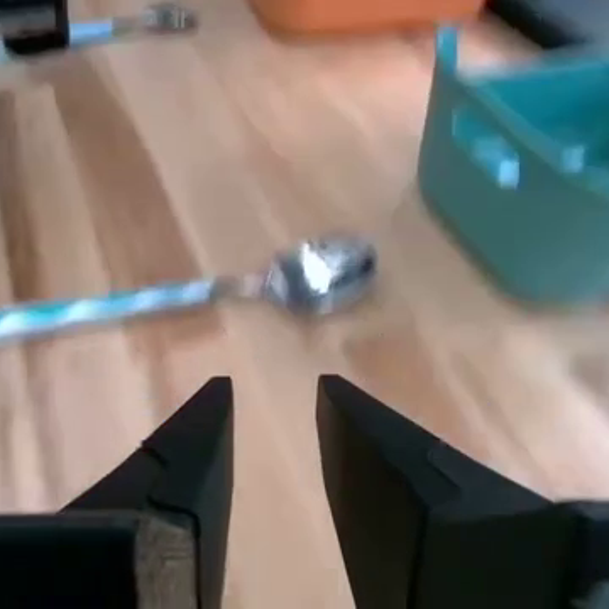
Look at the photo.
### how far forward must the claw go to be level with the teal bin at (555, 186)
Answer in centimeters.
The approach-axis offset between the TCP and the teal bin at (555, 186) is 11.8 cm.

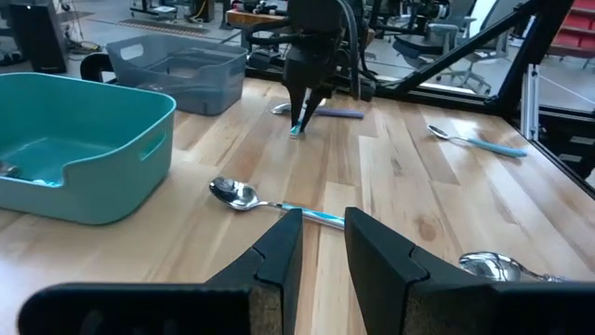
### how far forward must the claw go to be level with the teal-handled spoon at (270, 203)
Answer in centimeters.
The approach-axis offset between the TCP and the teal-handled spoon at (270, 203) is 18.9 cm.

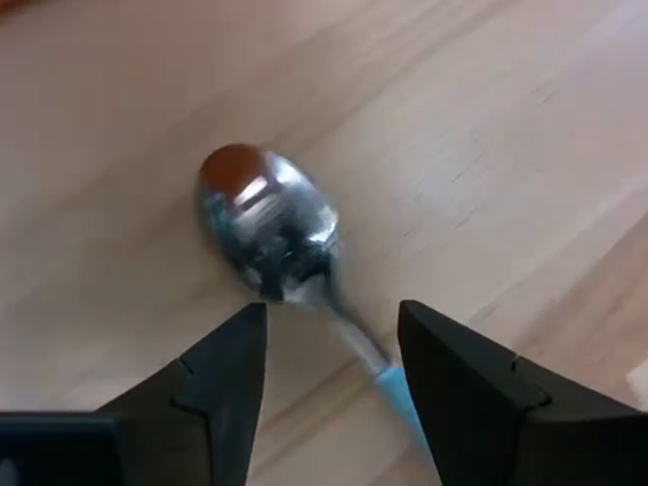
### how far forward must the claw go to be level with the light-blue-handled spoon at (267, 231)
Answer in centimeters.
The approach-axis offset between the TCP and the light-blue-handled spoon at (267, 231) is 0.7 cm.

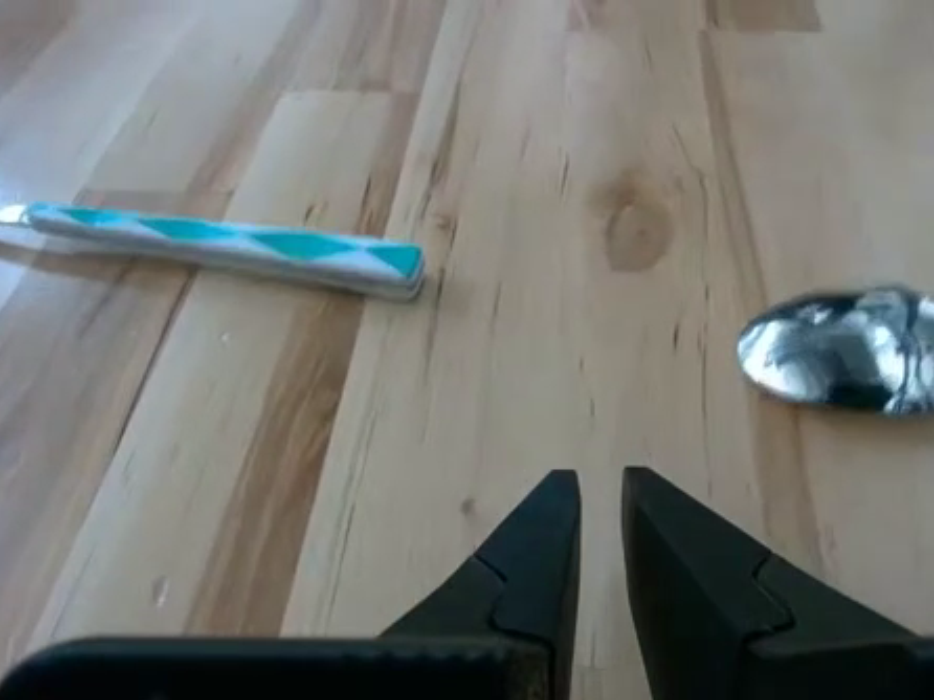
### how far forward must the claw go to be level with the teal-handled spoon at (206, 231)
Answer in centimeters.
The approach-axis offset between the TCP and the teal-handled spoon at (206, 231) is 6.9 cm.

